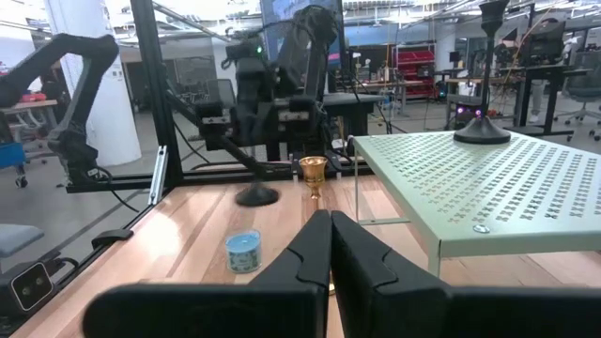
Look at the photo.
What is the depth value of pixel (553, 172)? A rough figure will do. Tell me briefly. Maybe 29 cm.
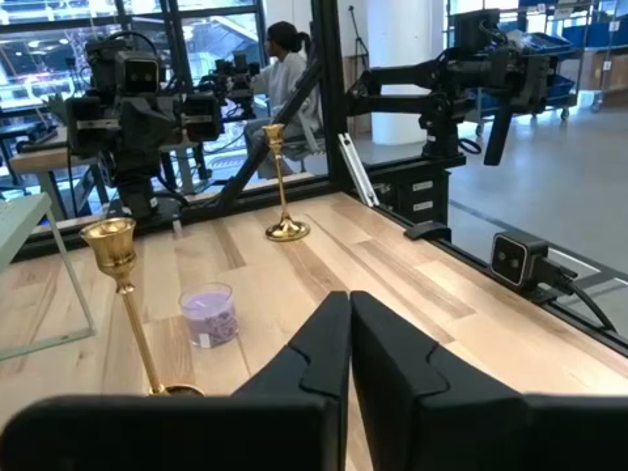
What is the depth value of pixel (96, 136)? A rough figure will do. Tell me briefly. Maybe 54 cm.
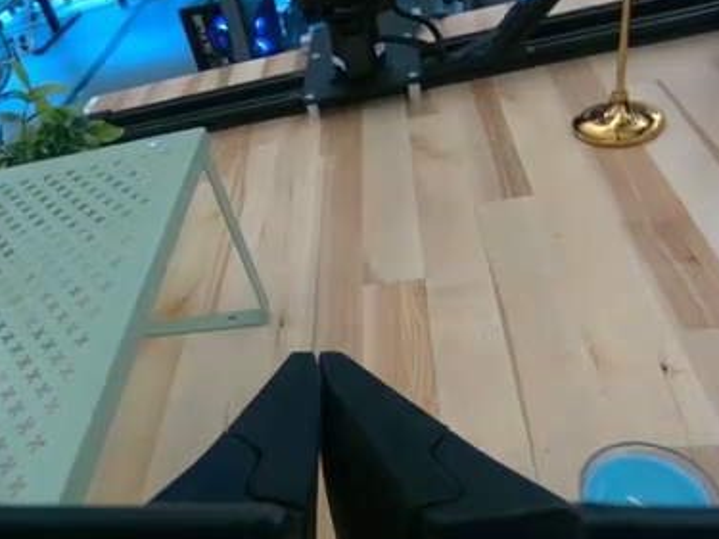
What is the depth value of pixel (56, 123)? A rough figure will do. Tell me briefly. Maybe 49 cm.
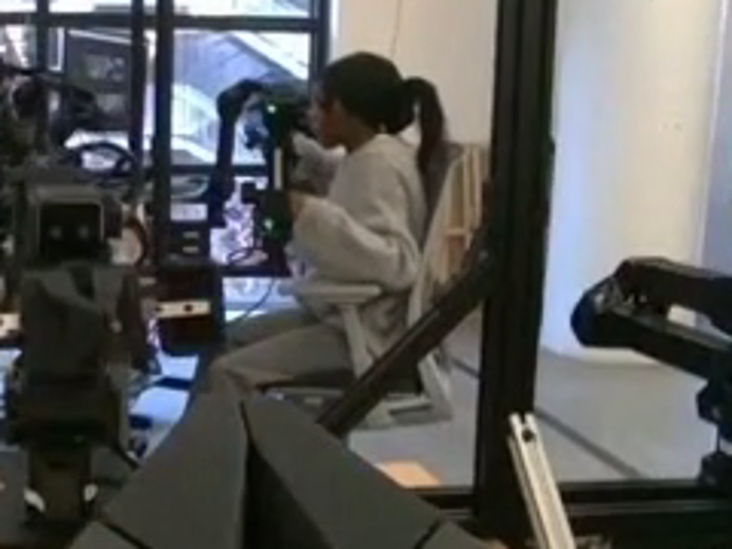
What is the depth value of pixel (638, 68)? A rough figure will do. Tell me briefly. Maybe 464 cm.
